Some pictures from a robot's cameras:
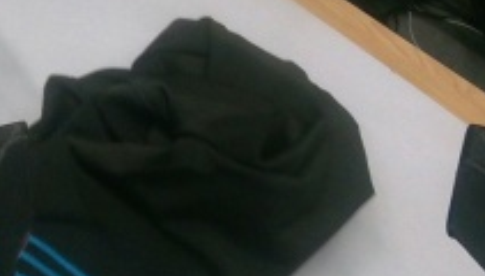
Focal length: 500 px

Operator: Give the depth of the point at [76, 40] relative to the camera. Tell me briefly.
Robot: Looks like 389 millimetres.
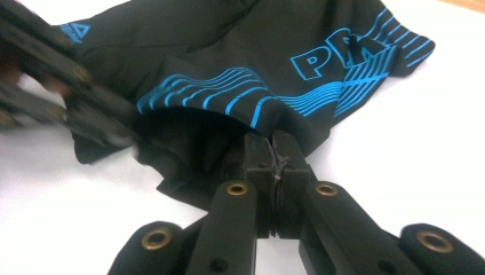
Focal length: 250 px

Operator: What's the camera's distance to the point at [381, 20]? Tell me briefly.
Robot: I'd estimate 237 millimetres.
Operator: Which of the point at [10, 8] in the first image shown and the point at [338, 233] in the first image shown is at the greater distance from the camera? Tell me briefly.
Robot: The point at [10, 8] in the first image shown, it's more distant.
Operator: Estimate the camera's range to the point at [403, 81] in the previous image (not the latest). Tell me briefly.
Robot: 452 millimetres from the camera.
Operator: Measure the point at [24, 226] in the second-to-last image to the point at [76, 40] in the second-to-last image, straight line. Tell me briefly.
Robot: I'd say 332 millimetres.
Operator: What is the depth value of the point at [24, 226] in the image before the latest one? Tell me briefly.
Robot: 85 millimetres, roughly.
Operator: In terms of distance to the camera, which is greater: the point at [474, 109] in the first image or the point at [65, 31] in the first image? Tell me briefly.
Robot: The point at [474, 109] in the first image is the more distant one.
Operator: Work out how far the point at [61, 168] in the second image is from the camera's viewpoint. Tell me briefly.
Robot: Somewhere near 207 millimetres.
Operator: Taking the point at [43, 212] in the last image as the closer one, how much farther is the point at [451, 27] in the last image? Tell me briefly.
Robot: By about 85 millimetres.
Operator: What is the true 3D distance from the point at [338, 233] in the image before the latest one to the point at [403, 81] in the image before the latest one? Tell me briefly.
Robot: Somewhere around 191 millimetres.
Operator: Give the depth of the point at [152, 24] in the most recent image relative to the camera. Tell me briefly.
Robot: Somewhere near 272 millimetres.
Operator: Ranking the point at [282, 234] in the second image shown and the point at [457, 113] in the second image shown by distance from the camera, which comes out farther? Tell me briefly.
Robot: Probably the point at [457, 113] in the second image shown.
